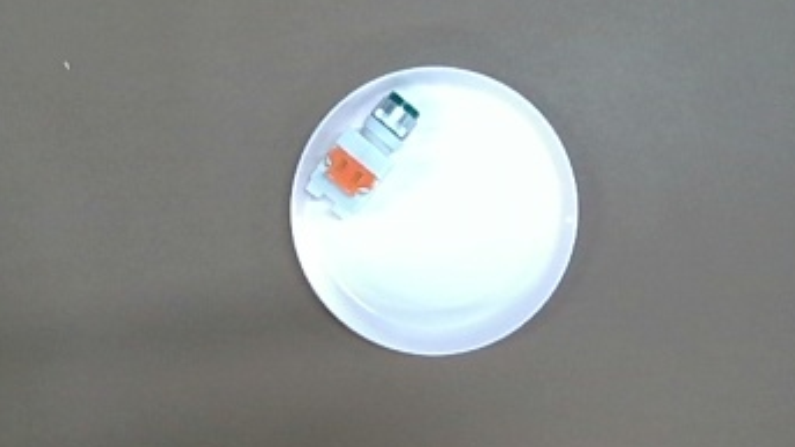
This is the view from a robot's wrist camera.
Before I do anything, I need to know how wide the plate is. A rough figure will do. Spell it out. Answer: nineteen centimetres
please estimate depth for the plate
A rough figure will do. Spell it out. Answer: fifty-nine centimetres
